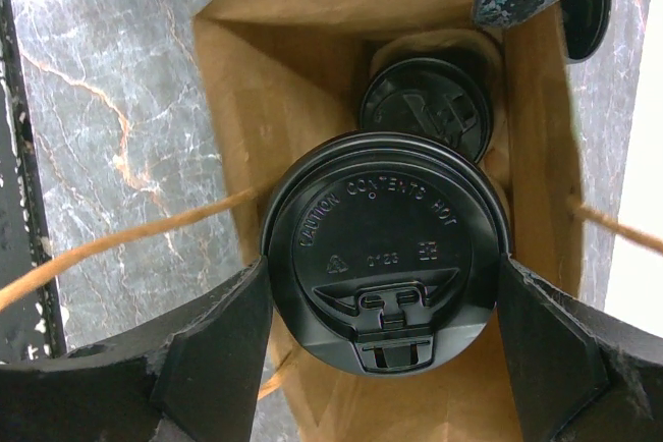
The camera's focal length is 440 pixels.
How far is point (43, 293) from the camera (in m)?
0.283
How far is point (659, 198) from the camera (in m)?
0.655
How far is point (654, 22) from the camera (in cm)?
62.4
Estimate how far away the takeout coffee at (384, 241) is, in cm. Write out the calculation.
Actual size ~ 8.4 cm
Edges: (356, 374), (408, 134)
Size in pixels = sqrt((408 - 356)**2 + (374 - 134)**2) = 246 px
Depth = focal length * actual size / size in pixels = 440 * 8.4 / 246 = 15.0 cm
